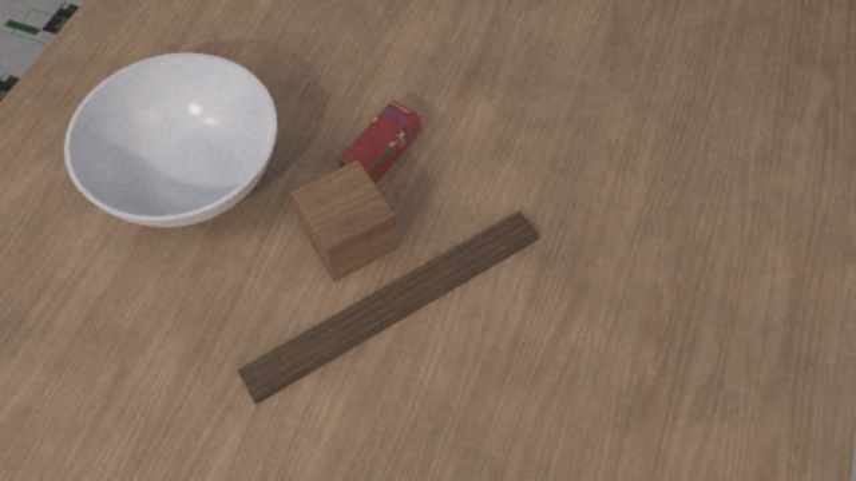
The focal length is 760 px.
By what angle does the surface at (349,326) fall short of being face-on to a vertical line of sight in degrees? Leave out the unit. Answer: 0
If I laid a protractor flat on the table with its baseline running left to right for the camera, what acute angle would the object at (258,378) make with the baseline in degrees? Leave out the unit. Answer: 33
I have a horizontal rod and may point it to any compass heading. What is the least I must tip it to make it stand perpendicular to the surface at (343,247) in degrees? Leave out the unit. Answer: 1
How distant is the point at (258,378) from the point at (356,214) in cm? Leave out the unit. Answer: 11.4
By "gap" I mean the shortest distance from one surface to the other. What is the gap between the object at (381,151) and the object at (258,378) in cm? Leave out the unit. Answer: 7.0
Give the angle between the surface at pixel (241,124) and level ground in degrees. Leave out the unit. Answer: 46
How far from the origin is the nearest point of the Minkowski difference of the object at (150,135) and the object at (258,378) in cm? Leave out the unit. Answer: 9.2
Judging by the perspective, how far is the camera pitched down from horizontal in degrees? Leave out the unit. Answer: 61
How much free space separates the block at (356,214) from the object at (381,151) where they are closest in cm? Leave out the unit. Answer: 0.5
